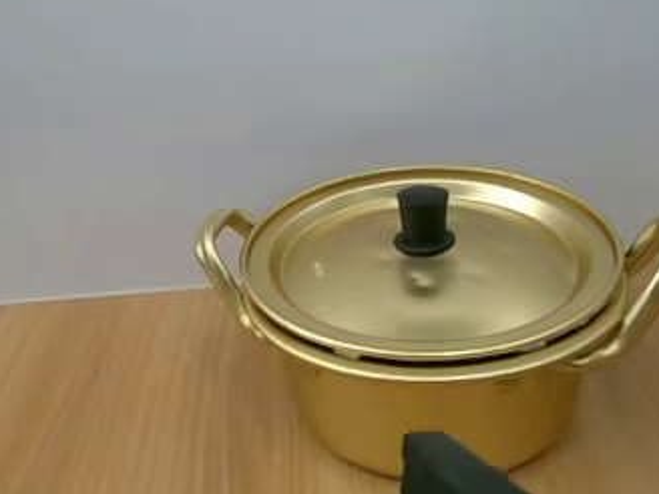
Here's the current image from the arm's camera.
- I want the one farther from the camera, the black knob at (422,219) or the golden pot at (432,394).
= black knob
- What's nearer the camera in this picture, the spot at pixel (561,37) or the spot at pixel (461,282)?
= spot at pixel (461,282)
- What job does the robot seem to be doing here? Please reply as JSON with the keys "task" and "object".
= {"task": "possibly placing or removing a lid", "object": "pot"}
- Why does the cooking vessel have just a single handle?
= It actually has two handles.
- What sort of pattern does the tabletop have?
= Wood grain
